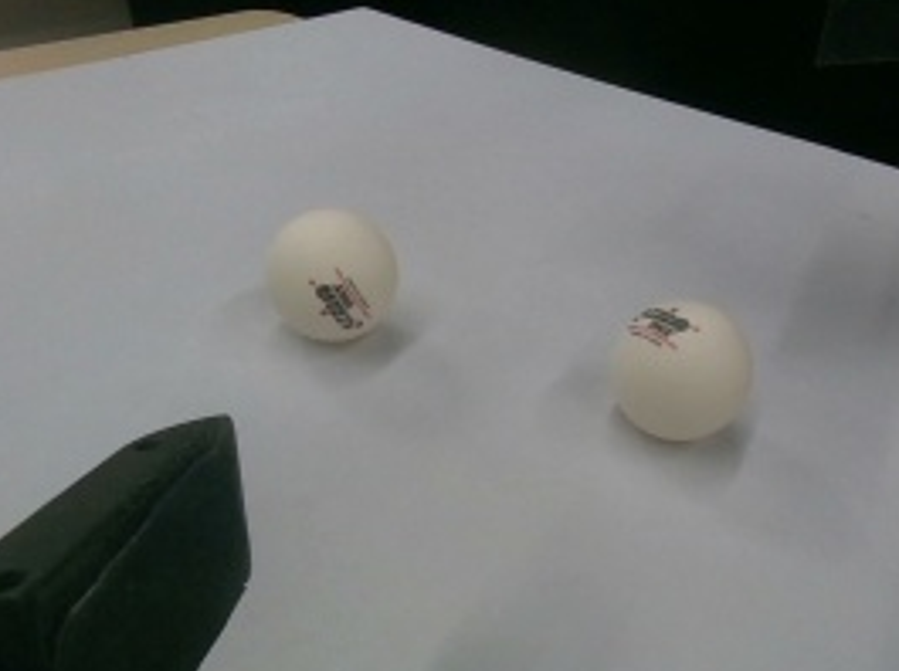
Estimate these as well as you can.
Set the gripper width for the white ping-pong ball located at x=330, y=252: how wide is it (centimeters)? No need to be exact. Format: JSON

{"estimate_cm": 4}

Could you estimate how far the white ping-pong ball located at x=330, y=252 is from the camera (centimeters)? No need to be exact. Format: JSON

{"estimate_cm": 21}

